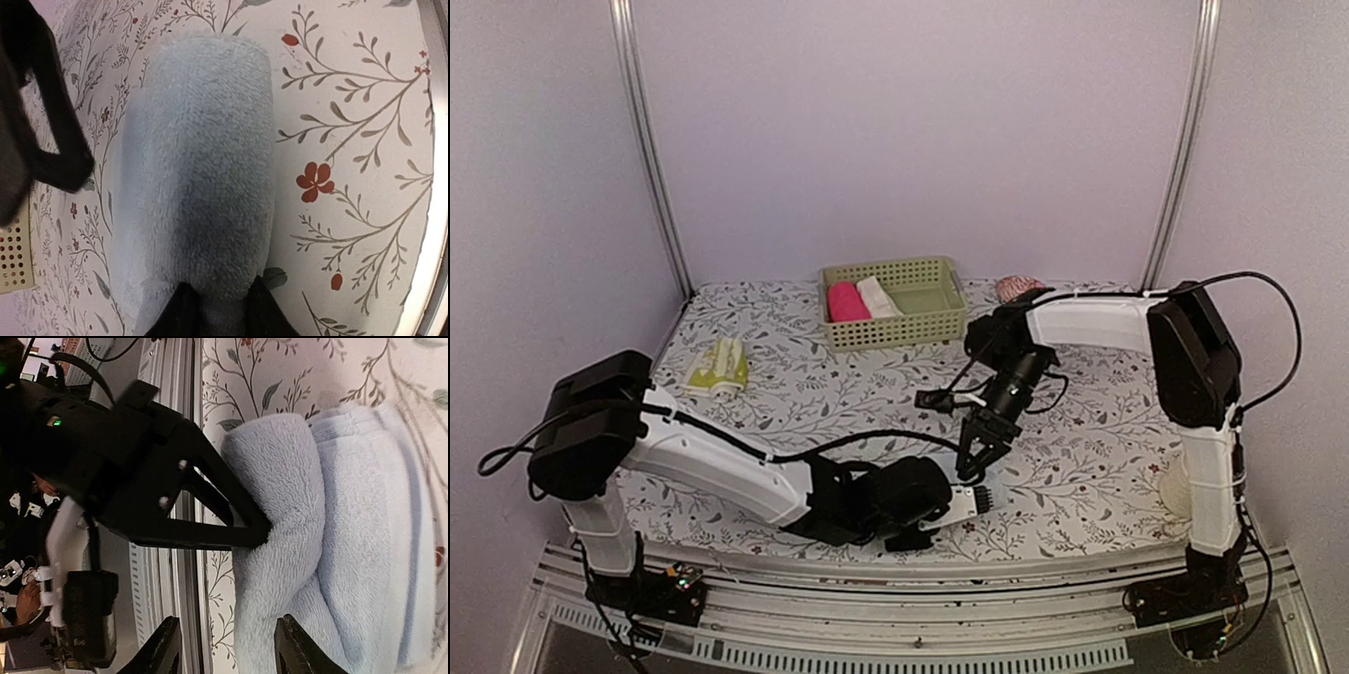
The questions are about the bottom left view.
How much farther forward along the approach axis is the blue towel near <364, 514> than the fingertips?
Answer: 44 millimetres
The blue towel near <364, 514>: left or right of the hand?
Answer: right
Gripper frame: the blue towel near <364, 514>'s up/down offset from the tool axis?
Answer: 31 millimetres up
